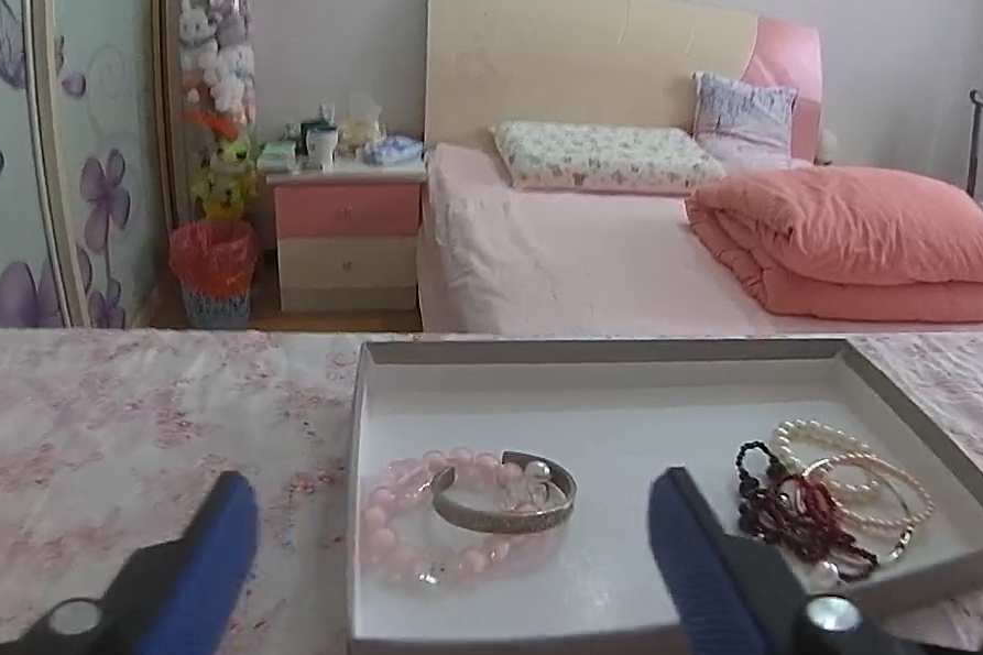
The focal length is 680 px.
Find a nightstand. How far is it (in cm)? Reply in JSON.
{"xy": [345, 228], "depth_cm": 198.1}
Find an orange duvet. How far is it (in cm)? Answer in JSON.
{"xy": [833, 243], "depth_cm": 114.1}
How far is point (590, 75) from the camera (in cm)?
213.6
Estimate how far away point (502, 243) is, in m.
1.480
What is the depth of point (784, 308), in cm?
123.7
